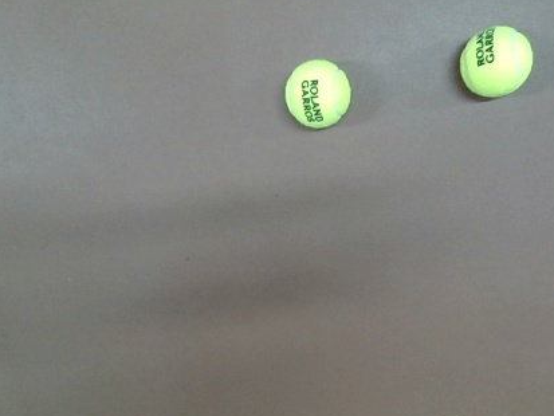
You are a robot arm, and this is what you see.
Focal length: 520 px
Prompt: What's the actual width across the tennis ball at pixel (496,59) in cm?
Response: 6.6 cm

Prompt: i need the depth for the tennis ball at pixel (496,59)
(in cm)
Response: 48.9 cm

